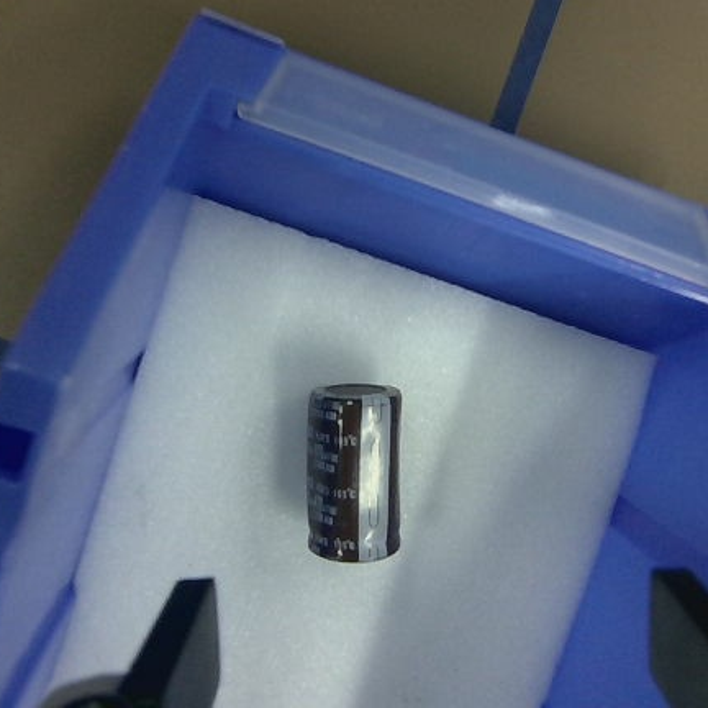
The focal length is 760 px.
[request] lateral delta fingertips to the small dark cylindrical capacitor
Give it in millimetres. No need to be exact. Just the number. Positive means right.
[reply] -18
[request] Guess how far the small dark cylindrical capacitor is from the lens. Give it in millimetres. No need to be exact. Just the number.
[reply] 227
